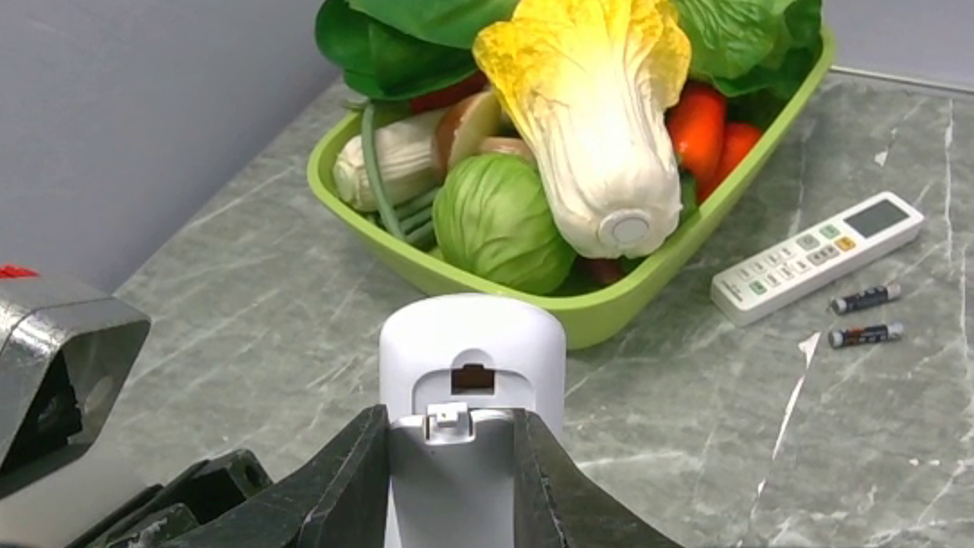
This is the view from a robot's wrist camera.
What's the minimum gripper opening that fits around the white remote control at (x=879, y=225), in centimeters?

3.8 cm

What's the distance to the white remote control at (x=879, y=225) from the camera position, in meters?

0.471 m

